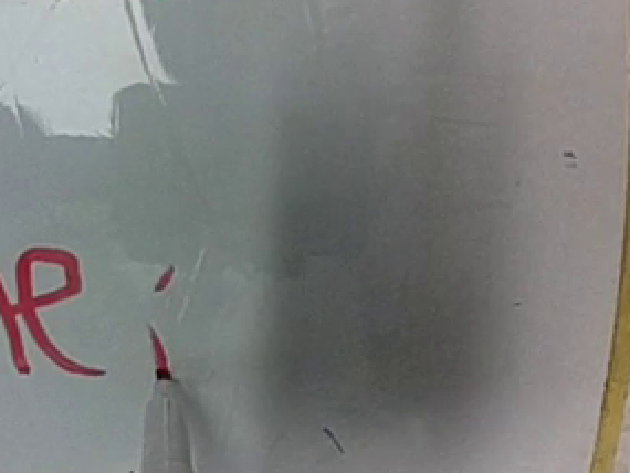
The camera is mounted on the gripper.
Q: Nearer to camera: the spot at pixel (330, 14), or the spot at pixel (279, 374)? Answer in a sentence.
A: The nearer to the camera, of the spot at pixel (330, 14) and the spot at pixel (279, 374), is the spot at pixel (330, 14).
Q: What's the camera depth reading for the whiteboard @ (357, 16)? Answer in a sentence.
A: The z-distance from the camera to the whiteboard @ (357, 16) is 127 millimetres.
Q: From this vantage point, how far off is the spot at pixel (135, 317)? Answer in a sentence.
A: The z-distance from the camera to the spot at pixel (135, 317) is 145 millimetres.
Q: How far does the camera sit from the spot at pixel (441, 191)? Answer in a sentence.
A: In camera coordinates, the spot at pixel (441, 191) has a depth of 141 millimetres.
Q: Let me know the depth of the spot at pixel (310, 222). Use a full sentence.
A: The distance between the camera and the spot at pixel (310, 222) comes out to 141 millimetres.
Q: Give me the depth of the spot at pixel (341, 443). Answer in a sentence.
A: The spot at pixel (341, 443) is at a depth of 161 millimetres.
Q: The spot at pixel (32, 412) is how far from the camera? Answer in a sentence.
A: Measured from the camera, the spot at pixel (32, 412) is 152 millimetres away.
